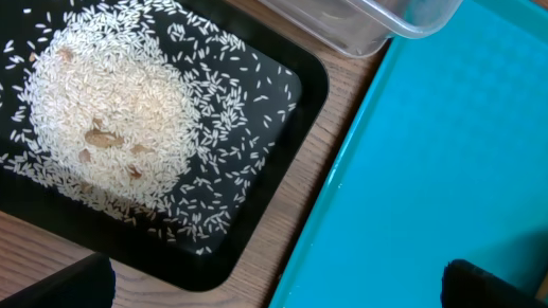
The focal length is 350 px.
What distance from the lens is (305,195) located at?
0.284 metres

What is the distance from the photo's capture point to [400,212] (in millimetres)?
294

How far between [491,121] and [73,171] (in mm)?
341

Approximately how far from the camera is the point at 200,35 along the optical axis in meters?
0.255

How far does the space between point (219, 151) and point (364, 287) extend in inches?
6.77

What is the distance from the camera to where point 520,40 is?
28.6 centimetres

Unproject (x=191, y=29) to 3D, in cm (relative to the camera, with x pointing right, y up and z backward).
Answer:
(-6.1, 9.2, -25.3)

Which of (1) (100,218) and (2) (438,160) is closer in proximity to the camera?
(1) (100,218)

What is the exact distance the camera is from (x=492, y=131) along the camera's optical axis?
0.294 metres

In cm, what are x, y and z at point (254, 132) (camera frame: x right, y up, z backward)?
(-1.5, 1.7, -26.9)

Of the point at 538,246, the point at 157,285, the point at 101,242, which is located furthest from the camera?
the point at 538,246

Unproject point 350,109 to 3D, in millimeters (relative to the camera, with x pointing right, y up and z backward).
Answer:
(62, 36, -279)

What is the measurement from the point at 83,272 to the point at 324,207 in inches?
8.71

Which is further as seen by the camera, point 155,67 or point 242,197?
point 242,197

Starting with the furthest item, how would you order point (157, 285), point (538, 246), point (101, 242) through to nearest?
point (538, 246)
point (157, 285)
point (101, 242)

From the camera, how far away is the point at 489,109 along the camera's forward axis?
29.1 centimetres

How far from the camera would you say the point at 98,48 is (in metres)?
0.247

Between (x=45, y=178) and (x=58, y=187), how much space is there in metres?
0.012

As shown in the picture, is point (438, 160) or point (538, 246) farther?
point (538, 246)

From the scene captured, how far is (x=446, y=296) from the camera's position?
9.4 cm

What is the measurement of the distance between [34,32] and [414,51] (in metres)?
0.284

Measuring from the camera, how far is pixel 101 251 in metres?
0.242

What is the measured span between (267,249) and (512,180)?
22.6 cm
